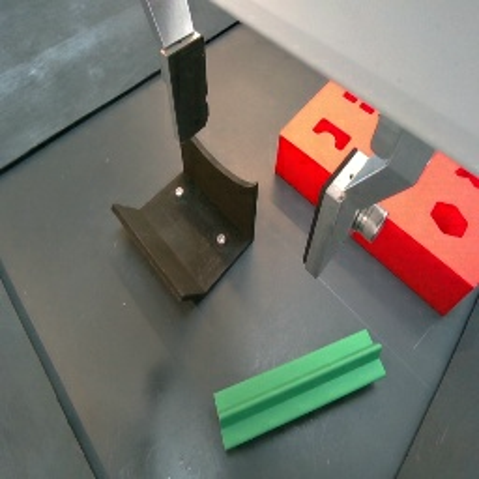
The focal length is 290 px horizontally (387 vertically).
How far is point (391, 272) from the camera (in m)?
0.33
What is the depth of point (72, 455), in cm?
23.4
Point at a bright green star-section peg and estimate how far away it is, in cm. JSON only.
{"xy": [300, 390], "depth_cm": 24.6}
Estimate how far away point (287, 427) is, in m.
0.26
